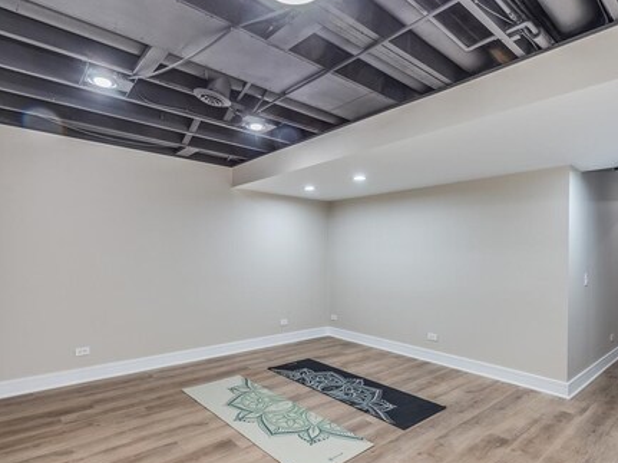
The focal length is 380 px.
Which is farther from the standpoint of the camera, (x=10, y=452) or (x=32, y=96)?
(x=32, y=96)

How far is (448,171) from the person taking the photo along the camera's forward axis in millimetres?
4270

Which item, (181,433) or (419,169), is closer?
(181,433)

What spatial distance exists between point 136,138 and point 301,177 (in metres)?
1.87

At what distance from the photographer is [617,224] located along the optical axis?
17.6 feet

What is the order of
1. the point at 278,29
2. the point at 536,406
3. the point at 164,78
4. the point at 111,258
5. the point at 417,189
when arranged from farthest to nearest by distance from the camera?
1. the point at 417,189
2. the point at 111,258
3. the point at 536,406
4. the point at 164,78
5. the point at 278,29

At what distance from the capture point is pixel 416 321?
5288 mm

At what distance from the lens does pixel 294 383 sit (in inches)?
163

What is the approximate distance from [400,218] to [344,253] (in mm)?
1222

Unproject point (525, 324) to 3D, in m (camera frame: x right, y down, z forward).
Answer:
(2.38, 1.04, 4.25)

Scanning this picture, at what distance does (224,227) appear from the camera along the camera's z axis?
17.5ft

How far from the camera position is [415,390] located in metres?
4.00

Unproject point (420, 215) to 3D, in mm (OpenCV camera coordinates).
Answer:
(1523, -194, 5350)

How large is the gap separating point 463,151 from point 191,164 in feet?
10.7

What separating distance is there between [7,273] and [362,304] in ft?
15.0

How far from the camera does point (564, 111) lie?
257 cm

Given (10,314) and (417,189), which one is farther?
(417,189)

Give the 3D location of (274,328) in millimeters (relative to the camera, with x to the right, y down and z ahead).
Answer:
(-546, 1537, 5865)

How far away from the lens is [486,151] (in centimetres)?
348

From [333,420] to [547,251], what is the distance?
2859 millimetres

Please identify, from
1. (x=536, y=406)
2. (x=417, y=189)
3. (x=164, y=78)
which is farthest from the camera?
(x=417, y=189)

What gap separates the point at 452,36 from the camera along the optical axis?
229cm

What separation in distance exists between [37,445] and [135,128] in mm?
2972
